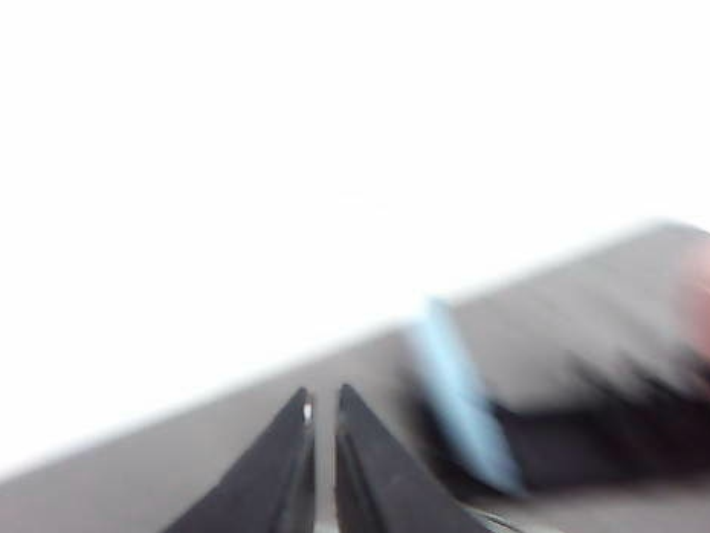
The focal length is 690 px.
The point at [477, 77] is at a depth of 91 cm.
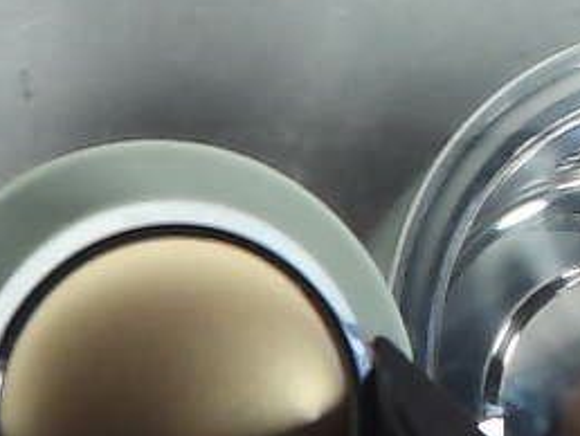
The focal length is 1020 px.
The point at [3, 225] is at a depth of 13 cm.
